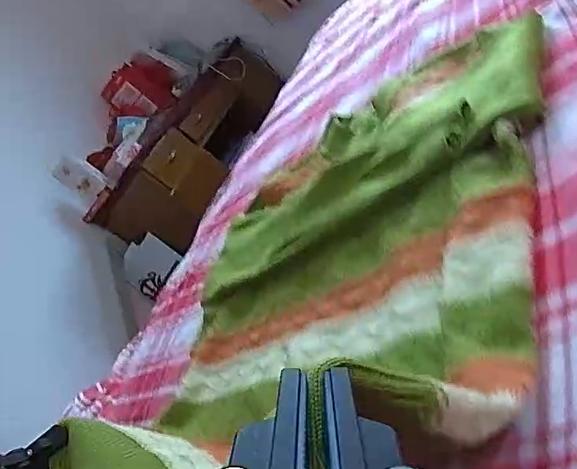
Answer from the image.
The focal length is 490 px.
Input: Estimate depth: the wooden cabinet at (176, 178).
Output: 6.7 feet
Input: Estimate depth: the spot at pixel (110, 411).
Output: 2.2 feet
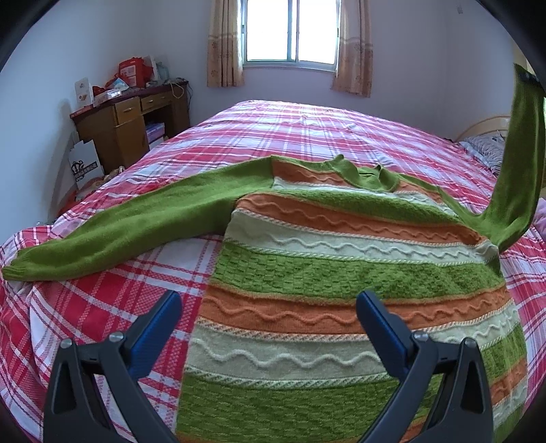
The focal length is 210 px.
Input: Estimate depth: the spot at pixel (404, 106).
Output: 5.0 feet
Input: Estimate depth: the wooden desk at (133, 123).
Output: 3.9 feet
